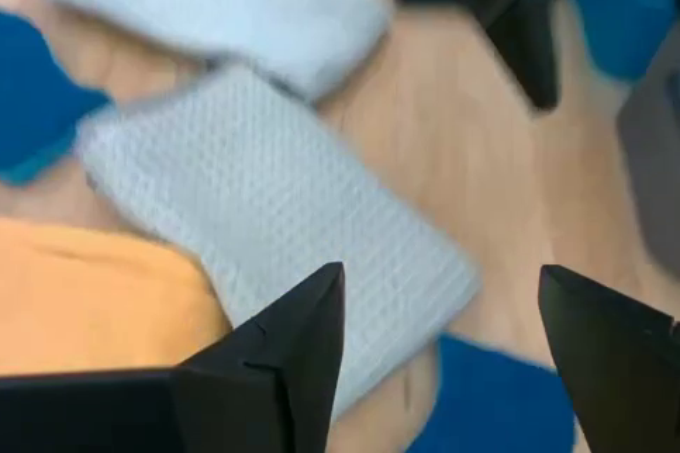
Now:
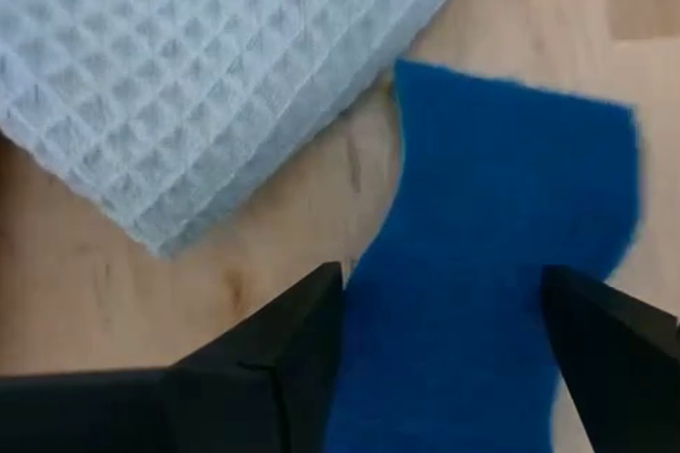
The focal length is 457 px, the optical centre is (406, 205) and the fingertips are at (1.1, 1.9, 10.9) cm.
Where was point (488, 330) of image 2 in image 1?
out of view
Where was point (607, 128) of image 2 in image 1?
[554, 388]
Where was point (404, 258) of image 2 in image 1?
out of view
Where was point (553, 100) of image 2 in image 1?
[523, 367]
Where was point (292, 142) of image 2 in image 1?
[374, 381]
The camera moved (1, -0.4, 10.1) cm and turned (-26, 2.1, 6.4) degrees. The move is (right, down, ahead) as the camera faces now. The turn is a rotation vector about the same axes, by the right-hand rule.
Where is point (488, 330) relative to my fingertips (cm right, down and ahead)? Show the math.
Match in image 1: out of view, so can't triangulate
Depth by eye ≈ 11.7 cm
Right of the camera = (x - centre x) · depth / focal length = (488 - 406) · 11.7 / 457 = 2.1 cm
Down from the camera = (y - centre y) · depth / focal length = (330 - 205) · 11.7 / 457 = 3.2 cm
Offset = (right, down, depth) - fingertips = (2.1, 3.2, 11.7) - (1.1, 1.9, 10.9) = (1.0, 1.3, 0.8) cm
Would closing now pinch that exact spot? maybe
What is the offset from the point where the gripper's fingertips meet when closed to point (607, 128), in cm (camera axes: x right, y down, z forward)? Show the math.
Match in image 1: (554, 388)
Lens distortion: small
Without the rotation = (554, 388) rotated by (26, -2.1, -6.4) degrees = (534, 156)
Parallax in x = 534 - 607 = -73 px
Pixels from centre = 534 - 406 = 128 px
Depth = (focal length · move right - pixels from centre · move ahead) / parallax = (457 · 1 - 128 · 10.1) / (-73) = (457 - 1292.8) / (-73) = -835.8 / (-73) = 11.4 cm
Right of the camera = (x - centre x) · depth / focal length = (607 - 406) · 11.4 / 457 = 5.0 cm
Down from the camera = (y - centre y) · depth / focal length = (128 - 205) · 11.4 / 457 = -1.9 cm
Offset = (right, down, depth) - fingertips = (5.0, -1.9, 11.4) - (1.1, 1.9, 10.9) = (3.9, -3.8, 0.5) cm
Would closing now pinch that exact spot? no
